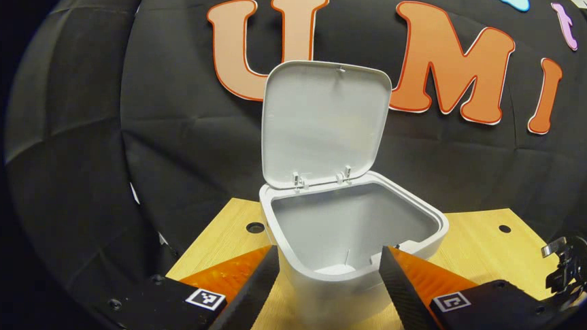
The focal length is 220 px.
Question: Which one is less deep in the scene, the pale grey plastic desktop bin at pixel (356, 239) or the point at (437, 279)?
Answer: The point at (437, 279).

